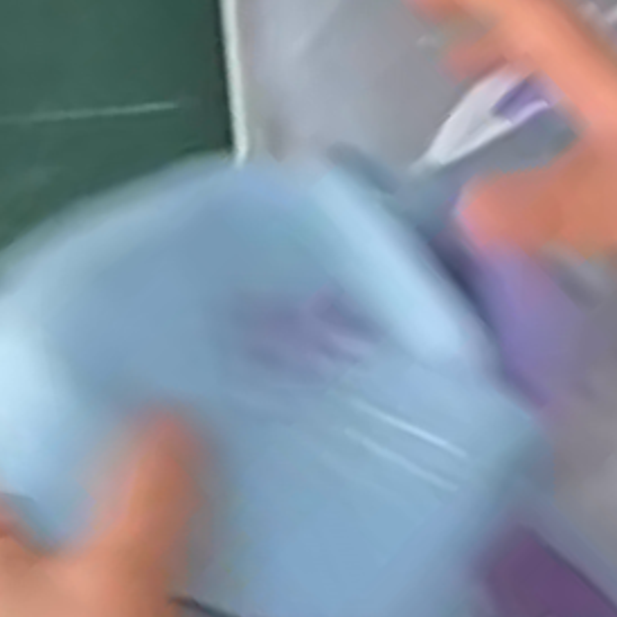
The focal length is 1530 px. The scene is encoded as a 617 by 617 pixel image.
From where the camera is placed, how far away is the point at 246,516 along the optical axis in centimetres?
41.3

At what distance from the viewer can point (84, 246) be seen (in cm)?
43.1

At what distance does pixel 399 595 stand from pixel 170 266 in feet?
0.357

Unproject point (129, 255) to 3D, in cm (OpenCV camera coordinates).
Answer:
(-4.9, -1.5, 42.3)

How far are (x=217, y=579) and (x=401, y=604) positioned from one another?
0.165 feet

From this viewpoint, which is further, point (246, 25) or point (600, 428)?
point (246, 25)

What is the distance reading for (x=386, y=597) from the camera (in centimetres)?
41.4

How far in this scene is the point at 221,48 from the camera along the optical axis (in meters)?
0.784

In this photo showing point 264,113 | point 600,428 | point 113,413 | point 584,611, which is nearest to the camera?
point 113,413

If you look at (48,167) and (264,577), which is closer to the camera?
(264,577)

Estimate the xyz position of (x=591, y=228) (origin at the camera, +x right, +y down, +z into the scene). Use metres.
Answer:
(0.078, -0.022, 0.416)

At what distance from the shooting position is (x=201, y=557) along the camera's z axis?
404mm

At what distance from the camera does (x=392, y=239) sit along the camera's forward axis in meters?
0.426

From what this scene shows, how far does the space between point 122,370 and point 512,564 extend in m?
0.204

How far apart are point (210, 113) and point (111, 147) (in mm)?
54

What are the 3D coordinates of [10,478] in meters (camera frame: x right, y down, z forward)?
(-0.075, 0.043, 0.397)

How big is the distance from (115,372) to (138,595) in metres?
0.062

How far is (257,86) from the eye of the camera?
77.2 centimetres

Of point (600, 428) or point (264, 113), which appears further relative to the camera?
point (264, 113)

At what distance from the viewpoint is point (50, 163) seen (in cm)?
78.9

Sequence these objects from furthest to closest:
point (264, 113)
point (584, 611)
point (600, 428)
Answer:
1. point (264, 113)
2. point (600, 428)
3. point (584, 611)

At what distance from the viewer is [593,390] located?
0.660 m

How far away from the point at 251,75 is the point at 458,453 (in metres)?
0.398
